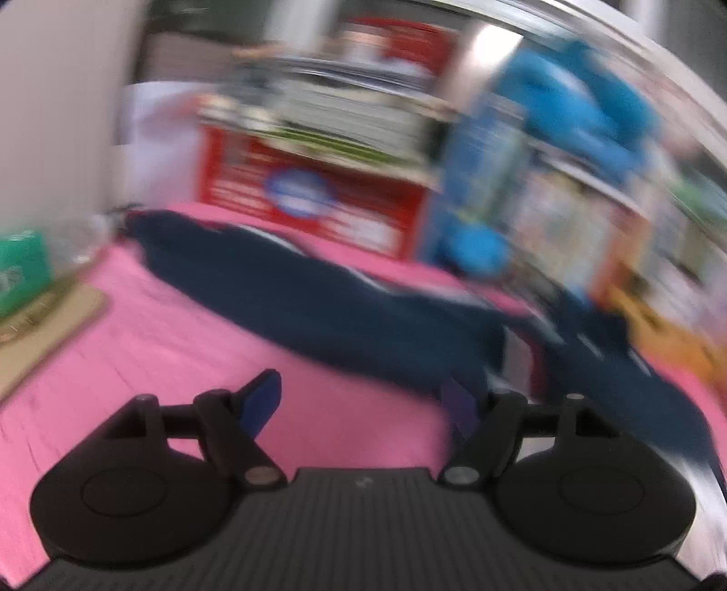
Question: depth of the spot at (553, 82)
Answer: 345 mm

Question: depth of the spot at (153, 96)
Answer: 326 mm

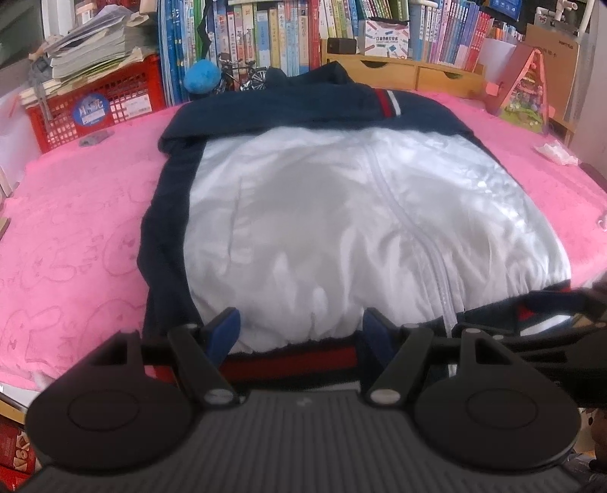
Question: depth of the spot at (373, 206)
Answer: 231 mm

Question: depth of the spot at (433, 37)
Answer: 529 mm

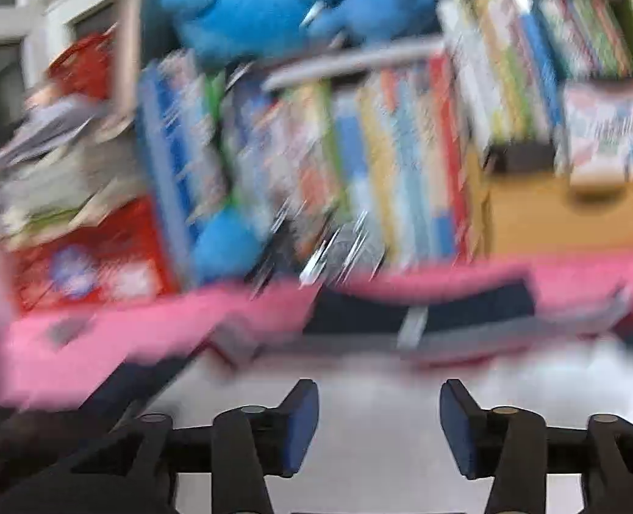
Question: depth of the spot at (554, 153)
Answer: 372 mm

Question: depth of the spot at (99, 458)
Answer: 74 mm

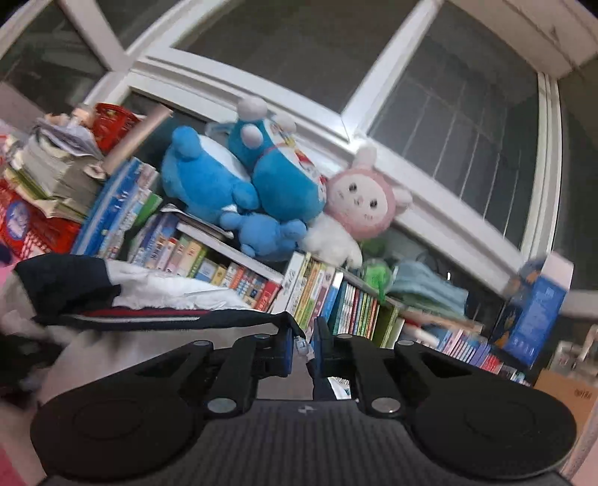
Question: depth of the spot at (172, 186)
Answer: 426 mm

Question: depth of the spot at (498, 319)
Answer: 638 mm

